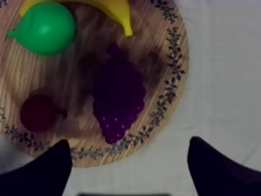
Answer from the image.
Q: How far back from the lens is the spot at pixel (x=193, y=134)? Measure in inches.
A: The z-distance from the camera to the spot at pixel (x=193, y=134) is 12.7 inches.
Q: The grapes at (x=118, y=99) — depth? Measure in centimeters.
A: The range from the camera to the grapes at (x=118, y=99) is 22.9 centimeters.
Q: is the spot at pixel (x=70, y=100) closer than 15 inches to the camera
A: Yep.
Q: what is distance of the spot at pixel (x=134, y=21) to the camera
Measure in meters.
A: The spot at pixel (x=134, y=21) has a depth from the camera of 0.257 meters.
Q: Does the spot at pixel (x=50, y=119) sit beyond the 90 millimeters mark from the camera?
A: Yep.
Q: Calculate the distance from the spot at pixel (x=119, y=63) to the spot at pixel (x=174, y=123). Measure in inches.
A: In the real scene, the spot at pixel (x=119, y=63) and the spot at pixel (x=174, y=123) are separated by 5.4 inches, point to point.
